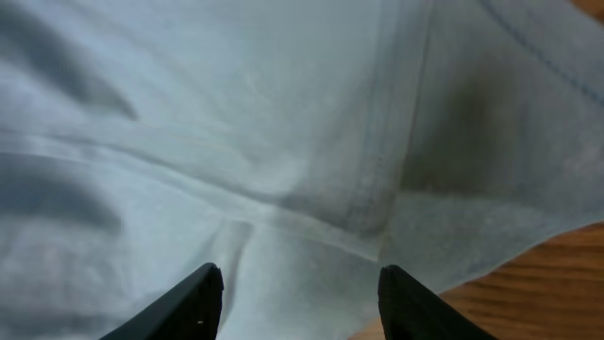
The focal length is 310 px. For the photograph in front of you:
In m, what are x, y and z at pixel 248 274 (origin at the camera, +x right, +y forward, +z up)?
(-0.027, 0.165, -0.057)

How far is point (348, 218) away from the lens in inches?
5.44

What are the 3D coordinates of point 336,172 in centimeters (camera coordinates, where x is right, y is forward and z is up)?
(1.6, 13.4, -0.2)

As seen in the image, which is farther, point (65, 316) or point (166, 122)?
point (65, 316)

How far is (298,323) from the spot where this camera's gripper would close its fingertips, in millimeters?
84

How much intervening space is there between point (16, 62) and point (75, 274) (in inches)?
5.59

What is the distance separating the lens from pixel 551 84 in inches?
4.02

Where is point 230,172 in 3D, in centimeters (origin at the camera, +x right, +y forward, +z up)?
(-3.4, 15.1, -0.2)

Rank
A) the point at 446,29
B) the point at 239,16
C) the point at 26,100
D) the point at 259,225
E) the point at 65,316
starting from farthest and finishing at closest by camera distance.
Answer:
1. the point at 65,316
2. the point at 26,100
3. the point at 259,225
4. the point at 239,16
5. the point at 446,29

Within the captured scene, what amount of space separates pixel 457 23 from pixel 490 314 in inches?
4.64

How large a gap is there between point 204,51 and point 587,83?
145mm

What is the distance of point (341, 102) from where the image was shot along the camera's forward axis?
12.6 centimetres

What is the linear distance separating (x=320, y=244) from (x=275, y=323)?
0.194 feet

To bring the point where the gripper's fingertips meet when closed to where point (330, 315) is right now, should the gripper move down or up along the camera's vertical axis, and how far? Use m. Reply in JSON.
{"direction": "down", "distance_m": 0.040}

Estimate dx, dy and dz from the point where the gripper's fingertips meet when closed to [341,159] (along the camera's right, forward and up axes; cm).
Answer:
(1.8, 3.7, 3.9)

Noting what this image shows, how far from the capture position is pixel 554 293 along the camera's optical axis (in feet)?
0.389

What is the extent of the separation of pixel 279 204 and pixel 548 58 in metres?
0.117

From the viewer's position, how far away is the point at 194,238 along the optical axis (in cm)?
17.0

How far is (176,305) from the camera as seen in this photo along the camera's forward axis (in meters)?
0.065

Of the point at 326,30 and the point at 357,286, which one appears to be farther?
the point at 357,286

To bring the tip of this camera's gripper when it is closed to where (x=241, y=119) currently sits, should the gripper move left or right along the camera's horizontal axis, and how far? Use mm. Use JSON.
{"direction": "left", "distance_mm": 27}

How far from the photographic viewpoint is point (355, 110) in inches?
4.91

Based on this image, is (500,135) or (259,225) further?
(259,225)

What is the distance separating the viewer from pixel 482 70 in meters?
0.107

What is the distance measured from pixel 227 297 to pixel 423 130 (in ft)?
0.449

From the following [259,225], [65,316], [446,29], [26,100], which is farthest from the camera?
[65,316]

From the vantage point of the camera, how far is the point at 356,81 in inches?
4.79
